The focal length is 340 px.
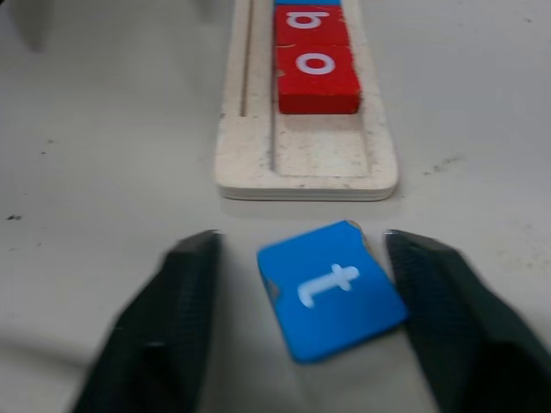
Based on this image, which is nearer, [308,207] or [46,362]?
[46,362]

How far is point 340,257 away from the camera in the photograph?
0.088 metres

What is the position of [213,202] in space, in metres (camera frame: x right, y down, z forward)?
(-0.018, -0.001, 0.103)

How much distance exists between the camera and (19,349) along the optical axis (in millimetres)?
79

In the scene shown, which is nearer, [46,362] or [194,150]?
[46,362]

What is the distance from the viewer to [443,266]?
0.078 metres

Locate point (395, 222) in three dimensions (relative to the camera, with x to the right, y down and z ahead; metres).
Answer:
(0.037, 0.005, 0.100)

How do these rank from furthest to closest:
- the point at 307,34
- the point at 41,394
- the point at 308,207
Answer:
the point at 307,34
the point at 308,207
the point at 41,394

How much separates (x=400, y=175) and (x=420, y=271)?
3.5cm

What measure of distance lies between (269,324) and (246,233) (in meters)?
0.026

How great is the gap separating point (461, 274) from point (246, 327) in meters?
0.052

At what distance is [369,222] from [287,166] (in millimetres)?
30

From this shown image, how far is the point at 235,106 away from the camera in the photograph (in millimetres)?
120

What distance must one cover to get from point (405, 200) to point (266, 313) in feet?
0.177

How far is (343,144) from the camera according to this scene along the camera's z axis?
11.2cm

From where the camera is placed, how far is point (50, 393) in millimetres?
74

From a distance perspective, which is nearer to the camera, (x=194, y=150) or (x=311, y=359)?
(x=311, y=359)

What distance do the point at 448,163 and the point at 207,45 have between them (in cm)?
10.5

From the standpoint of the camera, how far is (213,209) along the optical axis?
102mm

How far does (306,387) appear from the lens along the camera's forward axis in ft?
0.256

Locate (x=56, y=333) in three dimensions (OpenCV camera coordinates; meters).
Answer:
(-0.052, 0.031, 0.081)

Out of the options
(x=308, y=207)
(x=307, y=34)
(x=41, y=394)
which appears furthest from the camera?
(x=307, y=34)

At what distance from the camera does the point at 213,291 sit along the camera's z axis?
0.089 meters
